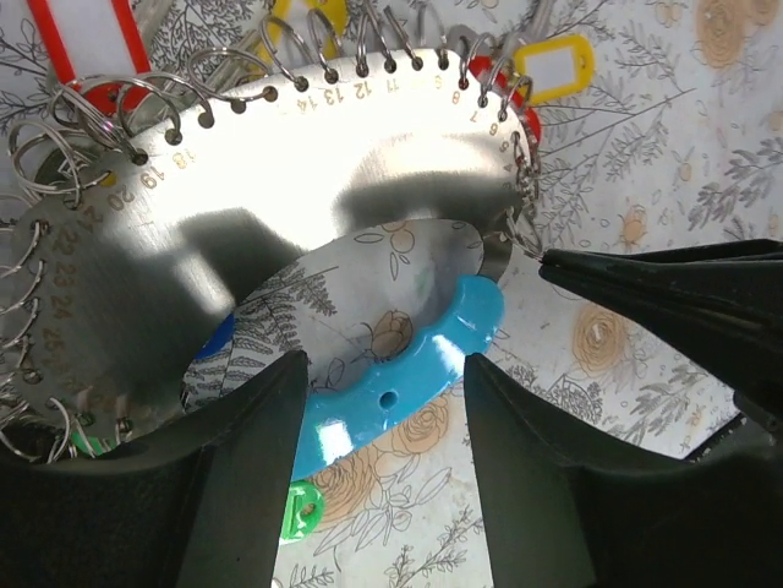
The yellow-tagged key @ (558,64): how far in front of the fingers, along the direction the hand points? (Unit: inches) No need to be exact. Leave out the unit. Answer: 5
